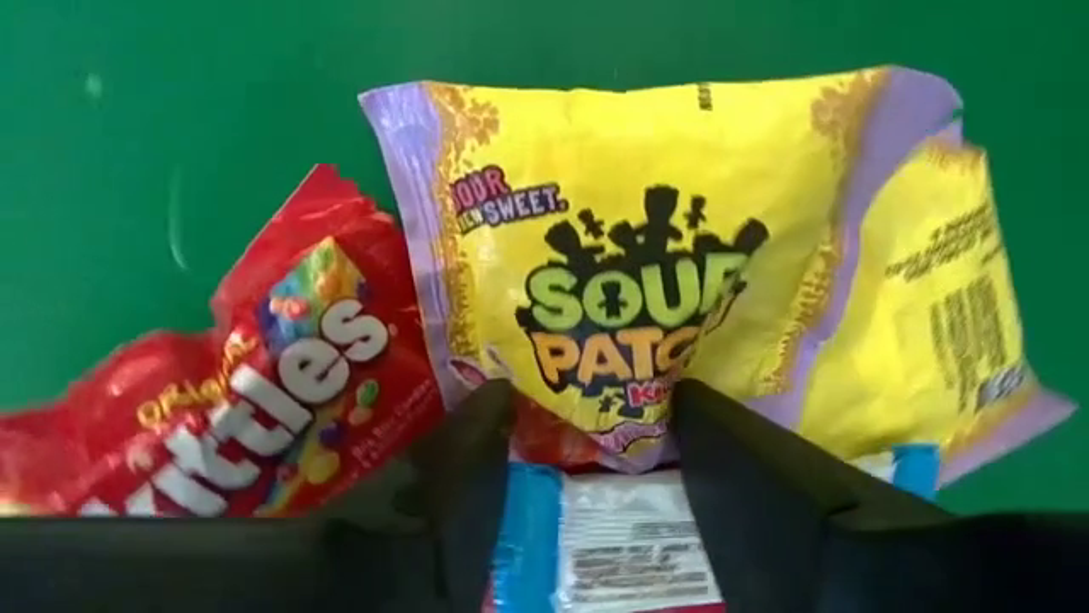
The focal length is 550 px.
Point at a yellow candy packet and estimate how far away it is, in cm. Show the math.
Location: (596, 203)
Endpoints: (659, 89), (668, 403)
Size in pixels = √((668 − 659)² + (403 − 89)²) = 314 px
Real size ≈ 5.3 cm
Depth = focal length × real size ÷ size in pixels = 550 × 5.3 ÷ 314 = 9.3 cm
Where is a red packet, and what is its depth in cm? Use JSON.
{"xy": [232, 419], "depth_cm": 8.3}
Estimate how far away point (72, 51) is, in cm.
8.2
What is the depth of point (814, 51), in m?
0.11
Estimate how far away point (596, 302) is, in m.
0.09
